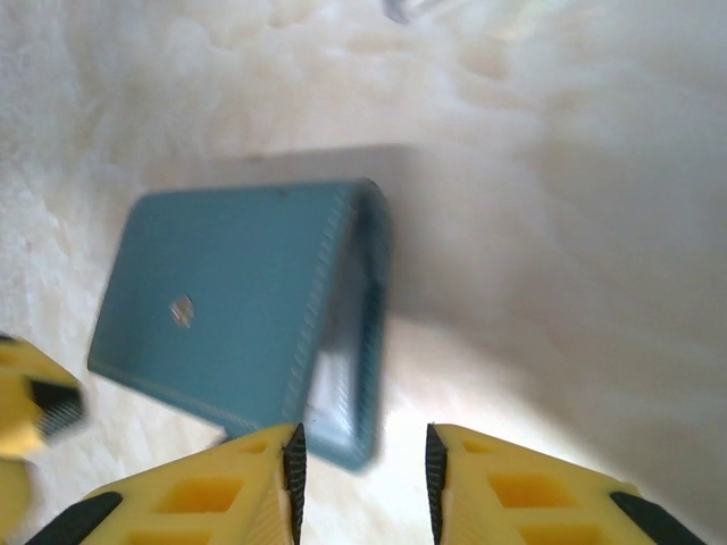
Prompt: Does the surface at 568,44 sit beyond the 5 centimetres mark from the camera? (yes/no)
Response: Yes

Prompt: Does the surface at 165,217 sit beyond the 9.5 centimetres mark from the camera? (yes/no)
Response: Yes

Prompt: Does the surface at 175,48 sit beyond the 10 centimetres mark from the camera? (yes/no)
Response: Yes

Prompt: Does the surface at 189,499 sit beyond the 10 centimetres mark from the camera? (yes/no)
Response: No

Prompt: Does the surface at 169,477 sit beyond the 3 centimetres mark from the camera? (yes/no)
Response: Yes

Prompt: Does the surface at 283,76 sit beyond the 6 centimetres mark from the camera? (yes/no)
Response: Yes

